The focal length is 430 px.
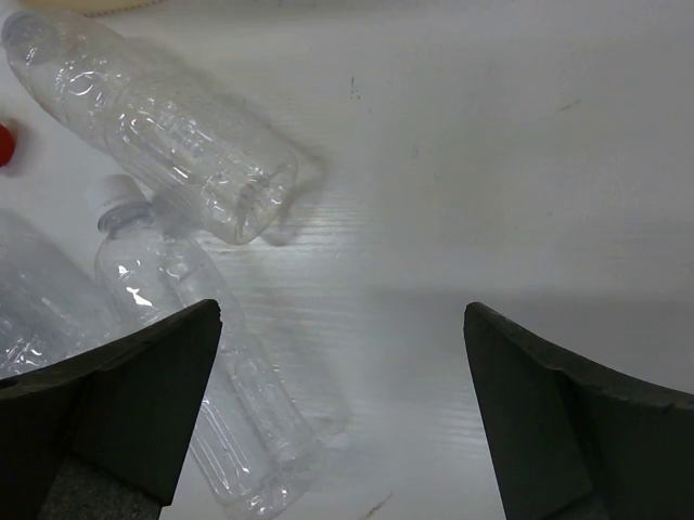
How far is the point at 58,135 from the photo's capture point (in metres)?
0.293

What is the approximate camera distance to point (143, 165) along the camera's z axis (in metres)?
0.233

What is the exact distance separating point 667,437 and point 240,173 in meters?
0.241

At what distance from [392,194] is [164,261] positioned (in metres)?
0.155

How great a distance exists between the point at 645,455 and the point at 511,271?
0.192 metres

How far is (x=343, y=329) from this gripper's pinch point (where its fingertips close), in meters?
0.114

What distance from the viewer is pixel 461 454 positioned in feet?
0.820

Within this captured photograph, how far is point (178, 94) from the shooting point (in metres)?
0.242

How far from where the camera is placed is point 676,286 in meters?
0.225

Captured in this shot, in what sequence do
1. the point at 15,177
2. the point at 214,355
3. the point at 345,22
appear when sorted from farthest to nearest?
1. the point at 15,177
2. the point at 345,22
3. the point at 214,355

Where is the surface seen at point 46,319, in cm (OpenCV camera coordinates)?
(-22.2, 4.4, 30.0)

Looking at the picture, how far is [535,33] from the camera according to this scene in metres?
0.233

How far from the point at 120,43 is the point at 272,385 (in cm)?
22.4

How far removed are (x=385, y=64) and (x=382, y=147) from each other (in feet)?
0.161

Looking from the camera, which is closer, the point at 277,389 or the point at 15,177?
the point at 277,389

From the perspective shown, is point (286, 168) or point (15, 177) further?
point (15, 177)

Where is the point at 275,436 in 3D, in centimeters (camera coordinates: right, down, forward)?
(-5.2, 11.4, 27.0)

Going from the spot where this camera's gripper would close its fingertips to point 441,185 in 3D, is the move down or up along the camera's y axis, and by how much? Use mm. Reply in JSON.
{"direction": "up", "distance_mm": 60}

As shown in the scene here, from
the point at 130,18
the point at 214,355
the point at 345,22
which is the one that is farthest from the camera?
the point at 130,18

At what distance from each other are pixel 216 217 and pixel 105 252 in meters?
0.065

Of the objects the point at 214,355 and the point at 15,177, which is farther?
the point at 15,177

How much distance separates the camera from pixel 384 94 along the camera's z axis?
250 millimetres

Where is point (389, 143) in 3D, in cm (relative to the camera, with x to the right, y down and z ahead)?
(1.9, -6.7, 25.1)

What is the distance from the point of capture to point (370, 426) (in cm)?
26.0

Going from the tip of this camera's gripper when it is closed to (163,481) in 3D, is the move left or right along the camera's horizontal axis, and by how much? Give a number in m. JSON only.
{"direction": "left", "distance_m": 0.044}

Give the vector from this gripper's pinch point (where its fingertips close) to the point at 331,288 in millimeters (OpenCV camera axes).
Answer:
(-10, 0, 112)

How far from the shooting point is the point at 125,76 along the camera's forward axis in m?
0.231
